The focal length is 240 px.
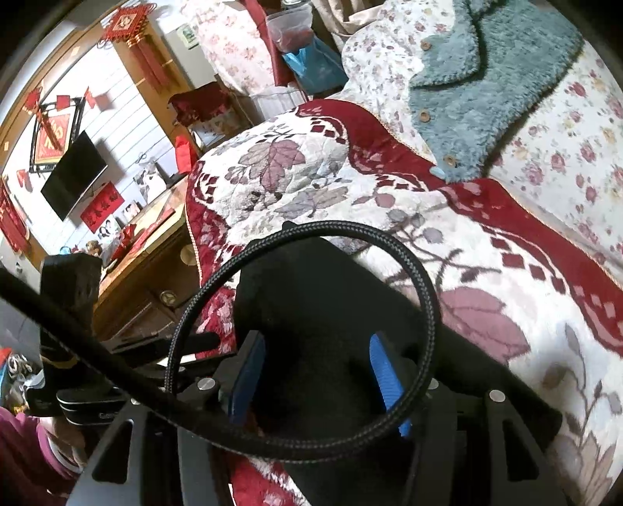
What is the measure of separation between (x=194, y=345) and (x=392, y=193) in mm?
335

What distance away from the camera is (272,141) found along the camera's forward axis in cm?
49.4

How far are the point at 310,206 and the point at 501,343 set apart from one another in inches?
13.33

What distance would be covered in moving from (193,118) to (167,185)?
73.7cm

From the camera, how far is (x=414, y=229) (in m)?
0.260

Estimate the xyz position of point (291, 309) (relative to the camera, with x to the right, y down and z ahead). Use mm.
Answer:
(-18, 29, 201)

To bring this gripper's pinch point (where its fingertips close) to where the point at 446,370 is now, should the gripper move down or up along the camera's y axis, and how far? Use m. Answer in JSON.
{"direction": "down", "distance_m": 0.025}

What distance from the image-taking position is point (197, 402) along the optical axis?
0.064m

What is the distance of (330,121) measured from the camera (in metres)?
0.482

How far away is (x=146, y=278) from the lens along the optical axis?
2.239ft

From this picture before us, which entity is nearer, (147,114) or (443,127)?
(443,127)

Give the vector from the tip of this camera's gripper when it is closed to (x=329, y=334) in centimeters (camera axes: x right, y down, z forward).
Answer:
(1.1, 0.8, 4.7)

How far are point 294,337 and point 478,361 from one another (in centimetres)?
13.8

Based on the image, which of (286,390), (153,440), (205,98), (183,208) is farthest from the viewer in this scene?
(205,98)

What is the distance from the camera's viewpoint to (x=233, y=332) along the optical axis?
0.247m

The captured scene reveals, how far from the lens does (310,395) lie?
0.504ft

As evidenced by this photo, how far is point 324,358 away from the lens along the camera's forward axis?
16.7cm

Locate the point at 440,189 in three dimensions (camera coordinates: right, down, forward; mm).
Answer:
(172, -116, 279)

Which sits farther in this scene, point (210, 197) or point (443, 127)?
point (210, 197)

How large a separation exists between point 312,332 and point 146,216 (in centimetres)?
126.5

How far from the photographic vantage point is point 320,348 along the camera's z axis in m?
0.172

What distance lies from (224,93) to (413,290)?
1515mm

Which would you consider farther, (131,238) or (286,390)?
(131,238)

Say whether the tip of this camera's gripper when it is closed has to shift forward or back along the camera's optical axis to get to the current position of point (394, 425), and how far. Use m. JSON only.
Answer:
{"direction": "back", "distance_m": 0.068}

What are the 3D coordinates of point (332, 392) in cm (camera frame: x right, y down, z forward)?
(1.3, 8.0, 15.0)

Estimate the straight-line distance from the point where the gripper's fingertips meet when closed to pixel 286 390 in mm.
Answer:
62

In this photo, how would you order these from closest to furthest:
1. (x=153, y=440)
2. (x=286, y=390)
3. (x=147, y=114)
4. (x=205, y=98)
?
(x=153, y=440) < (x=286, y=390) < (x=205, y=98) < (x=147, y=114)
